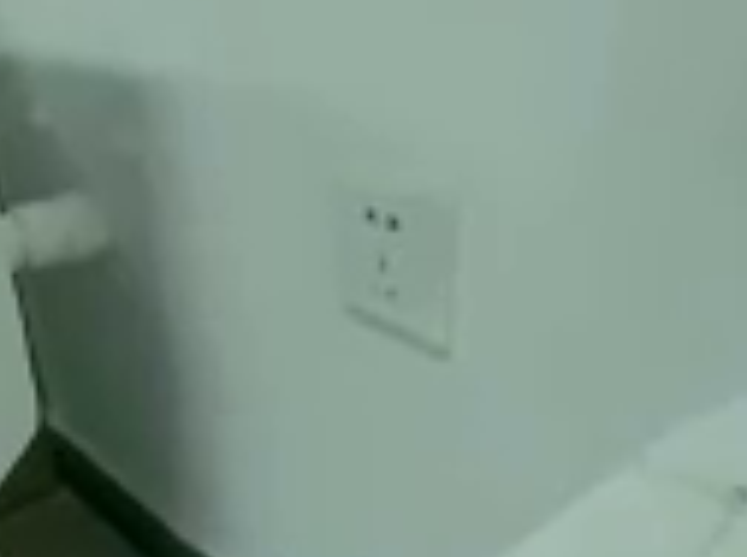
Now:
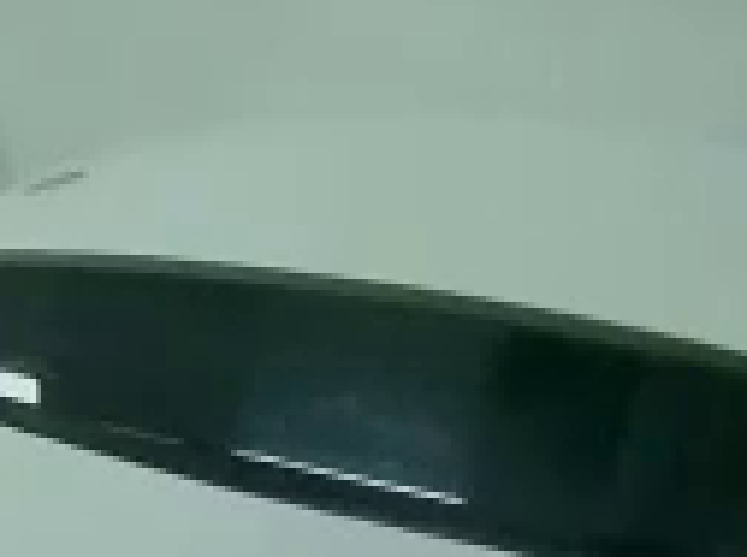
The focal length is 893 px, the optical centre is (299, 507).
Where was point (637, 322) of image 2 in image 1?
out of view
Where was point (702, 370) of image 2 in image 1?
out of view
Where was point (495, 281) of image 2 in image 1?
out of view
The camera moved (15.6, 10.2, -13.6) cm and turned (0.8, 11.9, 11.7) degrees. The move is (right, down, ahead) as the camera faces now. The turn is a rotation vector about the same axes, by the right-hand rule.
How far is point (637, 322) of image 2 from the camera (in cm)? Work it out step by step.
Same point in image 1: out of view, so can't triangulate
Estimated depth ≈ 17.6 cm
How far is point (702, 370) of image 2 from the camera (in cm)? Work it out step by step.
Same point in image 1: out of view, so can't triangulate
Estimated depth ≈ 16.5 cm
